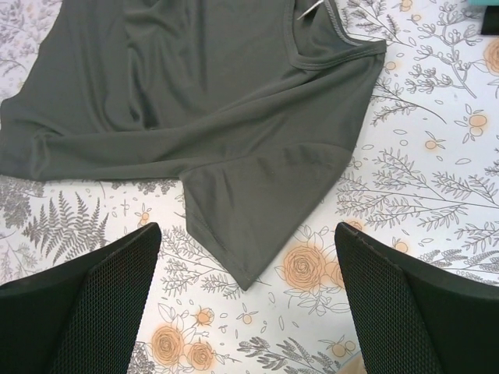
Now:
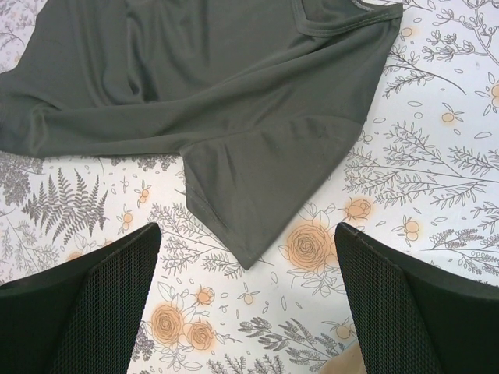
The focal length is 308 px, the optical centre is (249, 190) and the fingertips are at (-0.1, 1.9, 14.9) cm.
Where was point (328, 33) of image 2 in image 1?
[318, 67]
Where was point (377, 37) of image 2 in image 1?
[364, 69]
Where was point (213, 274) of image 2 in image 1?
[212, 295]
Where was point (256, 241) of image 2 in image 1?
[254, 262]
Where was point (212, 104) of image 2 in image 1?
[210, 132]
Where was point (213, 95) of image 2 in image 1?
[211, 123]
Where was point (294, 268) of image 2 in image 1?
[290, 288]
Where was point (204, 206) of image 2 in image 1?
[203, 229]
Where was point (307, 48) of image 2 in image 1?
[299, 80]
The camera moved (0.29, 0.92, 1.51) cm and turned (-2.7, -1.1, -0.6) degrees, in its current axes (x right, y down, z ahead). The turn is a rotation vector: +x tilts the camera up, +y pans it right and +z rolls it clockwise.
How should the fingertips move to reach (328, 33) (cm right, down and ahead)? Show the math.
Same point in image 1: (318, 67)
Lens distortion: small
Corrected for the turn = (318, 67) rotated by (2.7, 1.1, 0.6) degrees = (327, 50)
Parallax in y = 50 - 33 = 17 px
Pixels from centre = 50 - 190 = -140 px
Depth = (focal length · move down - pixels from centre · move ahead) / parallax = (308 · 0.92 - (-140) · 1.51) / 17 = (283.36 - (-211.4)) / 17 = 494.76 / 17 = 29.1 cm
Right of the camera ≈ 7.5 cm
Down from the camera ≈ -15.0 cm
Offset = (right, down, depth) - fingertips = (7.5, -15.0, 29.1) - (-0.1, 1.9, 14.9) = (7.6, -16.9, 14.2) cm
Between the fingers? no
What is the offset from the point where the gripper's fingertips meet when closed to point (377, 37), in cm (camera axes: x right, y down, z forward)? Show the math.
Same point in image 1: (364, 69)
Lens distortion: small, but the parallax is too slight for a reliable depth
Estimated depth ≈ 28.4 cm
Right of the camera ≈ 12.0 cm
Down from the camera ≈ -14.4 cm
Offset = (right, down, depth) - fingertips = (12.0, -14.4, 28.4) - (-0.1, 1.9, 14.9) = (12.1, -16.3, 13.5) cm
Between the fingers? no
